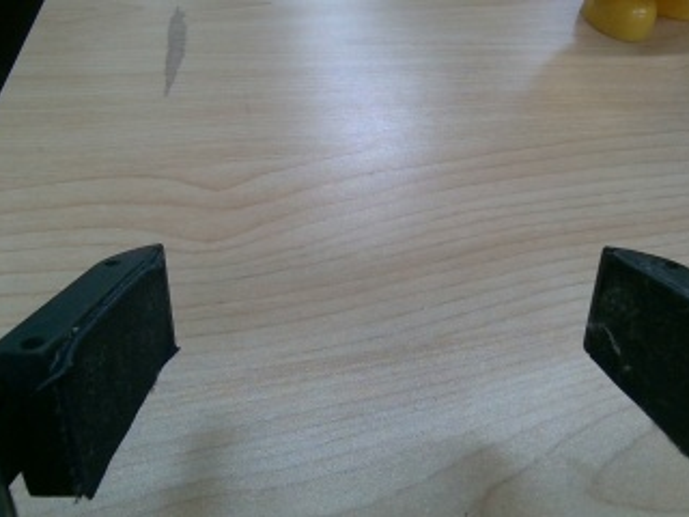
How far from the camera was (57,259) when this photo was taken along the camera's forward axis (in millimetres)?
146

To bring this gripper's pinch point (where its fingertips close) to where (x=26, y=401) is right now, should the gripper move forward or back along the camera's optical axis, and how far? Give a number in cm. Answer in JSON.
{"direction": "back", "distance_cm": 5.4}

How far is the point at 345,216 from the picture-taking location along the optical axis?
0.165m

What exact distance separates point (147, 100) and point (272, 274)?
4.47 inches

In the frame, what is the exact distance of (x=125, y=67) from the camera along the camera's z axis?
21.9 cm

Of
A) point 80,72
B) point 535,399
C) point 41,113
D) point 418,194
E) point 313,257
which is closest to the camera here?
point 535,399

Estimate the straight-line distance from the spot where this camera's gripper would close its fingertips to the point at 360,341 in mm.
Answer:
26

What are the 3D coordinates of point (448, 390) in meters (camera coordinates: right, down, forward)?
(0.028, 0.036, 0.126)

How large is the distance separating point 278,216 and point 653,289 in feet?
0.373

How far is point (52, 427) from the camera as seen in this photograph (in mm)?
61

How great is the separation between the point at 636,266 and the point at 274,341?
0.294 ft

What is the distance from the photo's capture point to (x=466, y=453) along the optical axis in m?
0.116

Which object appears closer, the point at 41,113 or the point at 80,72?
the point at 41,113

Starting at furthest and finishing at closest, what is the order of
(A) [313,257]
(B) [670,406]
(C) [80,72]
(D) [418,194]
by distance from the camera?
1. (C) [80,72]
2. (D) [418,194]
3. (A) [313,257]
4. (B) [670,406]

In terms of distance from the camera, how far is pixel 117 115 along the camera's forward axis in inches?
7.71

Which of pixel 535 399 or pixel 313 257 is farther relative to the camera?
pixel 313 257

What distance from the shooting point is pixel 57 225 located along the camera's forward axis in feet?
0.510

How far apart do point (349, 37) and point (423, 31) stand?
0.042 meters

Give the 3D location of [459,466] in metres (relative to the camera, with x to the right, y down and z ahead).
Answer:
(0.028, 0.051, 0.114)

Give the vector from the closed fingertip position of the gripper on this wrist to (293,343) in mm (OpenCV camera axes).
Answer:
(-21, 17, 19)

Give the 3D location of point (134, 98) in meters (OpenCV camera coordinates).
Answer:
(-0.093, -0.071, 0.204)

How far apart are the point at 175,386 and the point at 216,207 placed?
0.067 meters

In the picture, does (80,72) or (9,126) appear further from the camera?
(80,72)

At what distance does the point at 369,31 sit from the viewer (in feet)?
0.840

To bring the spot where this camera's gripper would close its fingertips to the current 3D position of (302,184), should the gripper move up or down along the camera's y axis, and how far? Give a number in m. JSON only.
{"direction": "up", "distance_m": 0.035}

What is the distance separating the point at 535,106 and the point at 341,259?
0.130 m

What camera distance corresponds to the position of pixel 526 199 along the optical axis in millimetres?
176
